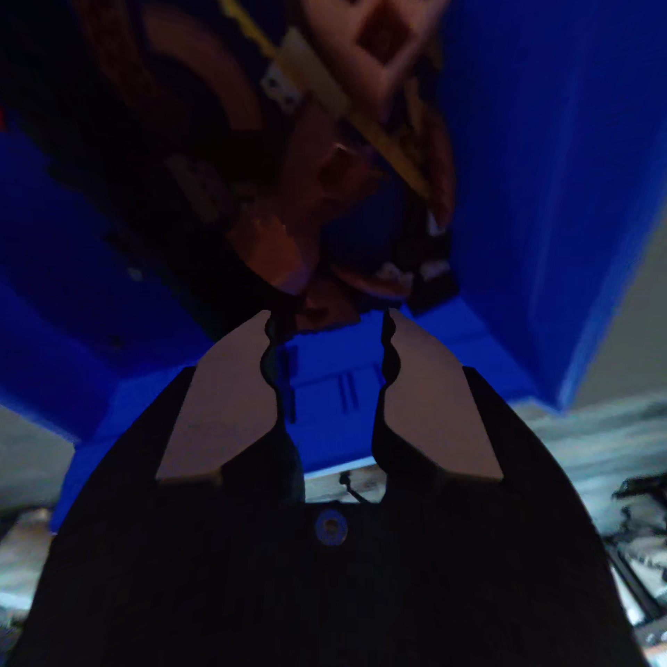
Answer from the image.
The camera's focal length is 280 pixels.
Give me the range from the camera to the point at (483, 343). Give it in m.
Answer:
0.161 m
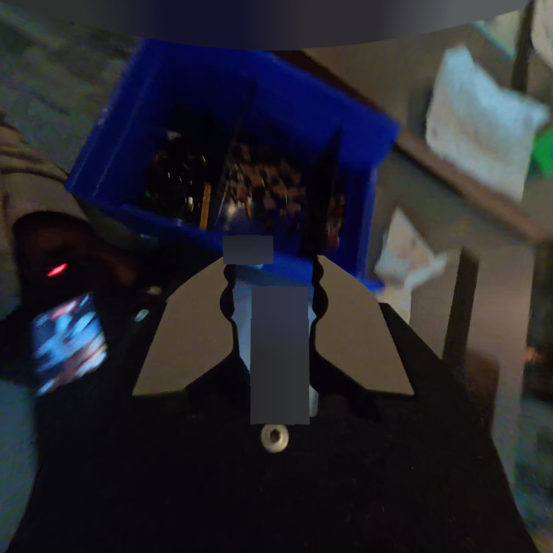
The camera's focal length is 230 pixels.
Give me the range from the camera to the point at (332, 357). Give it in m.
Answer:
0.070 m
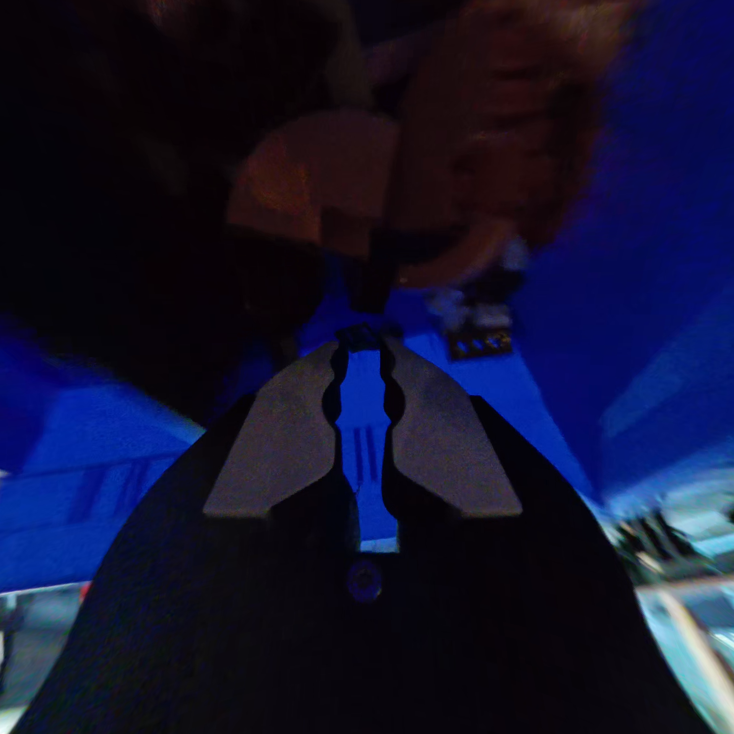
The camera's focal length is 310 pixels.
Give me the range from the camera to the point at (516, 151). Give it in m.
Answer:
0.080 m
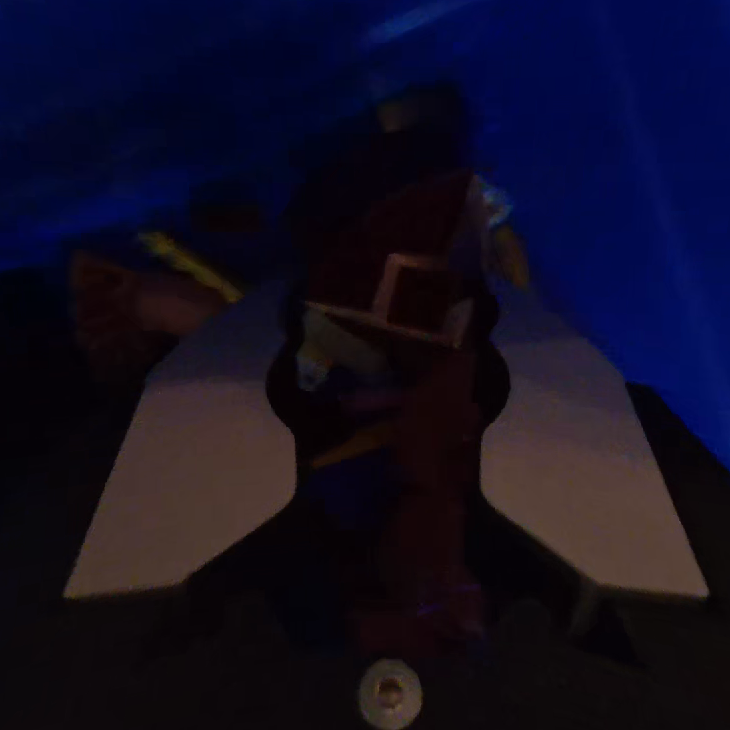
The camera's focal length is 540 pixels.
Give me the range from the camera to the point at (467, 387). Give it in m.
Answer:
0.145 m
